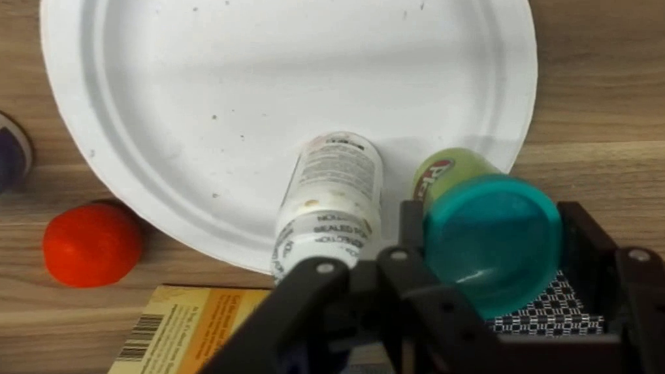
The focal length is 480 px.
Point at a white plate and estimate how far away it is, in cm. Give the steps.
Position in the image: (243, 38)
Endpoints: (56, 99), (534, 99)
Span in pixels = 534 − 56 = 478 px
Physical span ≈ 22.0 cm
Depth = focal length × physical span ÷ span in pixels = 480 × 22.0 ÷ 478 = 22.1 cm
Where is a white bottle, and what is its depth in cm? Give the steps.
Position in the image: (330, 209)
Endpoints: (282, 205), (379, 209)
Span in pixels = √((379 − 282)² + (209 − 205)²) = 97 px
Physical span ≈ 4.0 cm
Depth = focal length × physical span ÷ span in pixels = 480 × 4.0 ÷ 97 = 19.8 cm
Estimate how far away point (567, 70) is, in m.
0.24
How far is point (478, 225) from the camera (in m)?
0.16
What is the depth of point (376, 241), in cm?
18.8
